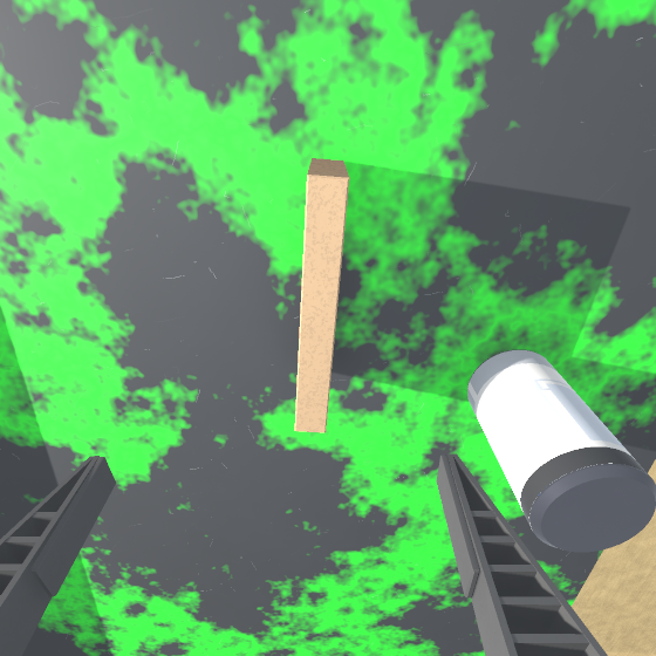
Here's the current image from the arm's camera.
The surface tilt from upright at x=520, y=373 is 0°.
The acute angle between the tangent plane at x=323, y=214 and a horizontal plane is 0°.
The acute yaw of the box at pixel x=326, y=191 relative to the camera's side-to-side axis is 86°.
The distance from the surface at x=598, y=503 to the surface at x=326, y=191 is 208 mm.
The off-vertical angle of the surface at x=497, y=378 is 0°.
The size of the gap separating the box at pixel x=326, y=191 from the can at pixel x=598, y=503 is 111 mm.
